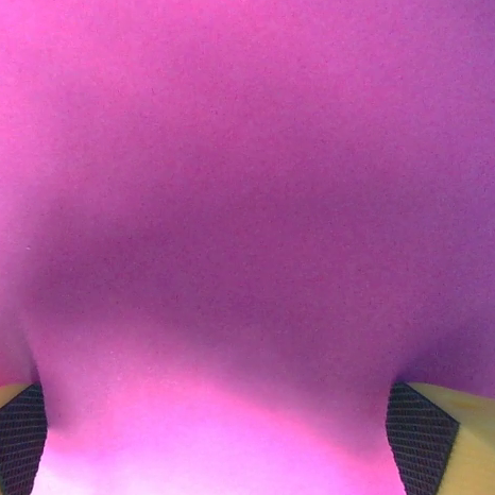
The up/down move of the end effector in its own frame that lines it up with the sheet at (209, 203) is five centimetres up.
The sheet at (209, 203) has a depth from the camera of eight centimetres.
